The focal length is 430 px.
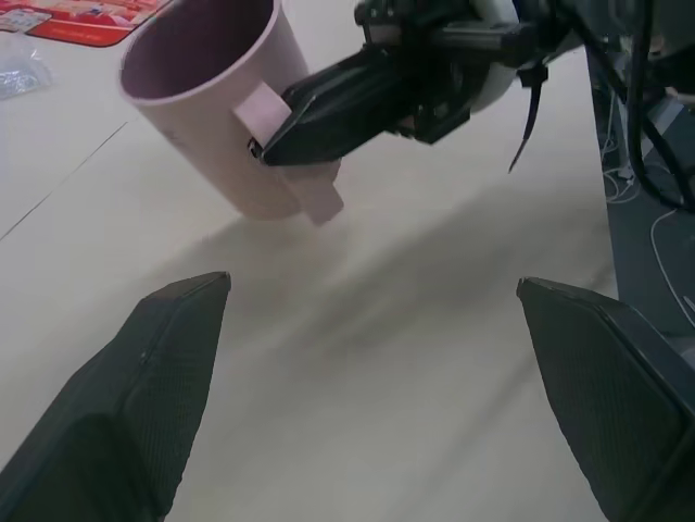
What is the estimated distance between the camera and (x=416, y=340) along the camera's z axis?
237 millimetres

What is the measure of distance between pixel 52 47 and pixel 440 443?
556mm

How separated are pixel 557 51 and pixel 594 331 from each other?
17.4cm

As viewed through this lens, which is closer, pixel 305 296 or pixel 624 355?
pixel 624 355

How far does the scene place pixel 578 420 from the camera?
0.254 ft

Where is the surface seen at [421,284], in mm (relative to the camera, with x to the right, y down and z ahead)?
(45, 13, 260)

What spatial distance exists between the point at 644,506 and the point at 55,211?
0.369 meters

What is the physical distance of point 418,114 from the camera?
0.188 meters

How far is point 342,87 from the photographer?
16.8 centimetres

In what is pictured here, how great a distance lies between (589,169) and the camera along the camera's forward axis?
0.327 meters

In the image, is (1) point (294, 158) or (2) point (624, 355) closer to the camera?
(2) point (624, 355)

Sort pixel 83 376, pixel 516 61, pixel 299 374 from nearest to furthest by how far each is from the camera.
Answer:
1. pixel 83 376
2. pixel 516 61
3. pixel 299 374

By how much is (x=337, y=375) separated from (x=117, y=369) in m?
0.171

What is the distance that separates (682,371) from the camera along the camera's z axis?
0.201 ft

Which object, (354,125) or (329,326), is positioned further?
(329,326)

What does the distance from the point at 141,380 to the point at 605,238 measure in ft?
0.995

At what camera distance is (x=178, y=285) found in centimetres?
8.8

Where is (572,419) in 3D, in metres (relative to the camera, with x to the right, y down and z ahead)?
(0.042, 0.029, 0.080)

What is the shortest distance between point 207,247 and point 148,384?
23.2cm

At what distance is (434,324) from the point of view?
24.3cm

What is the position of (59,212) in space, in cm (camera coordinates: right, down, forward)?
(-21.3, -3.7, 31.2)

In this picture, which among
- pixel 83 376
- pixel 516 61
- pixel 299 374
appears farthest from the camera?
pixel 299 374

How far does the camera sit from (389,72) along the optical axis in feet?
0.577
